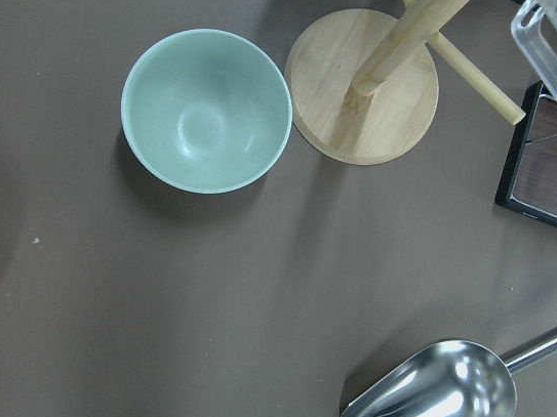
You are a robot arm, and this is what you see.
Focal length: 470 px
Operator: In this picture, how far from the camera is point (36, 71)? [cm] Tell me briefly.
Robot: Somewhere near 41.4 centimetres.
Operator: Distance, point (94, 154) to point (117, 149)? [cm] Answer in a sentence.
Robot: I'd say 2.0 centimetres.
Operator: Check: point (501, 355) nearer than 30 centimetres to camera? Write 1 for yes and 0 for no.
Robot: 0
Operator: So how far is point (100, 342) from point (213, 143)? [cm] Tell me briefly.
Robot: Looks like 19.6 centimetres.
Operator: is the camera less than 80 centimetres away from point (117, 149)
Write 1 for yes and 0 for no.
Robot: 1
